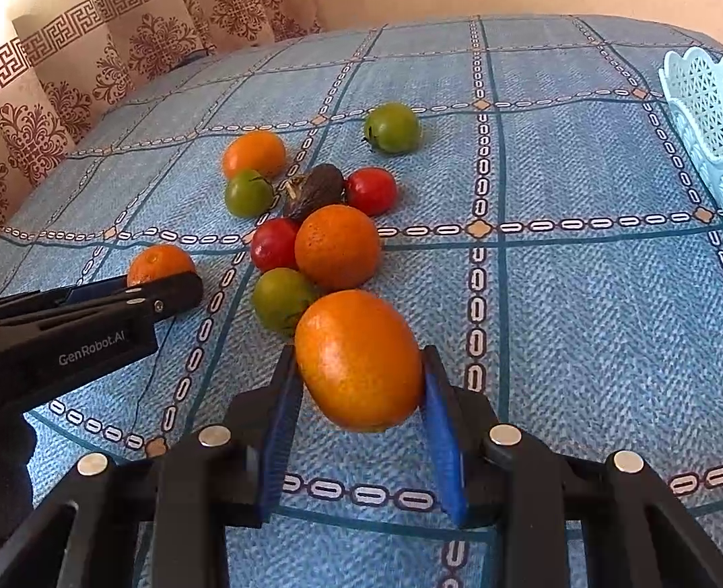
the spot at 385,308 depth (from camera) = 12 cm
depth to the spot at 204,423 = 16 cm
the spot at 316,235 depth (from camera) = 17 cm
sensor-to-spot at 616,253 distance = 16 cm
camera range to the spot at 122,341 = 12 cm
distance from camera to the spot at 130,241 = 25 cm
